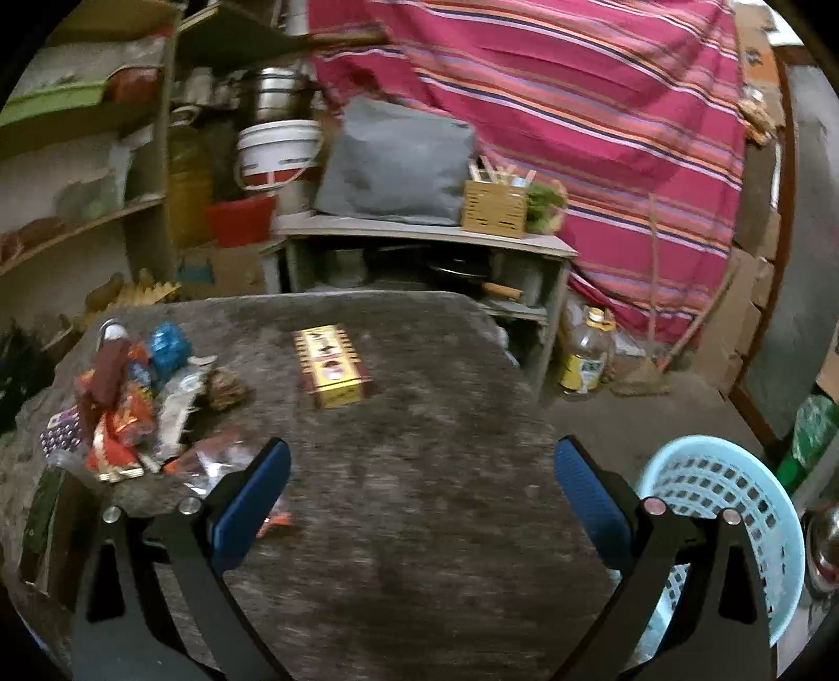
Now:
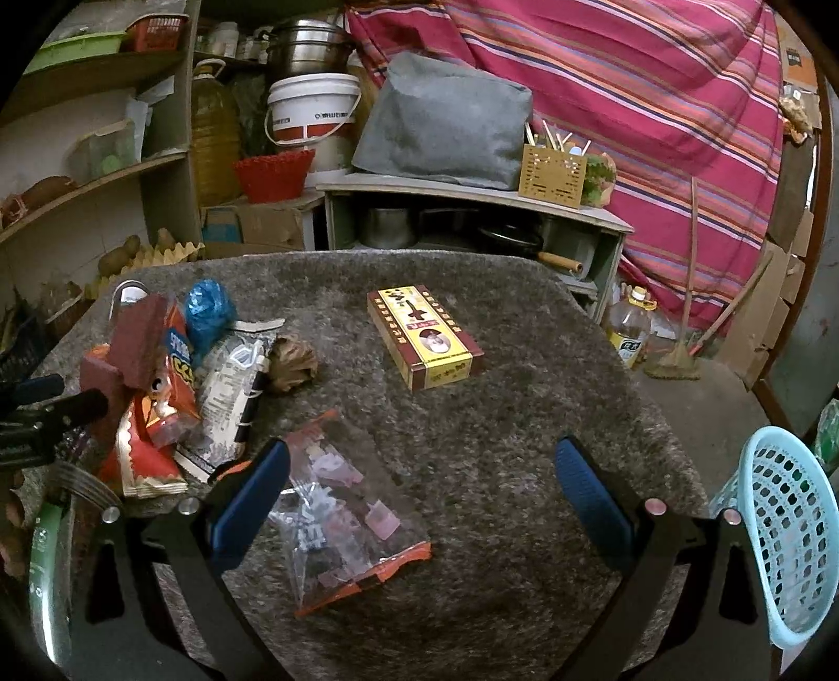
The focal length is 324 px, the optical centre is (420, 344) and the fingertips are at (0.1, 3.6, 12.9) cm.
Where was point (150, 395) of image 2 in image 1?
[119, 409]
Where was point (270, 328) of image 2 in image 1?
[209, 363]
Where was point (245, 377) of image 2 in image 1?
[188, 398]
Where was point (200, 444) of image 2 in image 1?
[154, 445]
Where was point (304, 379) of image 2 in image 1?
[235, 400]
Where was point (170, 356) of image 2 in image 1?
[132, 381]
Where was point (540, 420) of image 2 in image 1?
[411, 434]
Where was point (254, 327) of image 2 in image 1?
[201, 361]
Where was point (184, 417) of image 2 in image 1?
[142, 425]
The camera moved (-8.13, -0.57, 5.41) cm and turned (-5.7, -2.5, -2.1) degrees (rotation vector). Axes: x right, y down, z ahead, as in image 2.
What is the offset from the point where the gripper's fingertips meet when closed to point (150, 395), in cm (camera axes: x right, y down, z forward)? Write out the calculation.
Match in image 1: (119, 409)
Lens distortion: too large to triangulate
Estimated depth ≈ 15.0 cm
Right of the camera ≈ -17.1 cm
Down from the camera ≈ 3.2 cm
From the fingertips = (right, down, depth) − fingertips = (-17.1, 3.2, 15.0) − (0.1, 3.6, 12.9) = (-17.2, -0.4, 2.1) cm
Would the fingertips close on that exact spot? no
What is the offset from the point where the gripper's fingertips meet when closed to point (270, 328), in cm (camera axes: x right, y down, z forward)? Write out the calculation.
Match in image 1: (209, 363)
Lens distortion: too large to triangulate
Estimated depth ≈ 20.0 cm
Right of the camera ≈ -10.0 cm
Down from the camera ≈ -1.0 cm
From the fingertips = (right, down, depth) − fingertips = (-10.0, -1.0, 20.0) − (0.1, 3.6, 12.9) = (-10.1, -4.6, 7.1) cm
Would the fingertips close on that exact spot? no
